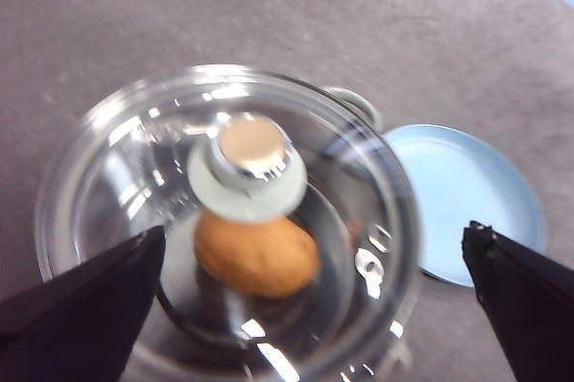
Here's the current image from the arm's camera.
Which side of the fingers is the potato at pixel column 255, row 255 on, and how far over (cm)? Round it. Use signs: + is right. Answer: -4
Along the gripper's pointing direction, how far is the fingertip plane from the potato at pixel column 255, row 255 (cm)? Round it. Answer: 15
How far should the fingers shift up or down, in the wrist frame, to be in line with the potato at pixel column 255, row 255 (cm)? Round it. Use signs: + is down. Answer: 11
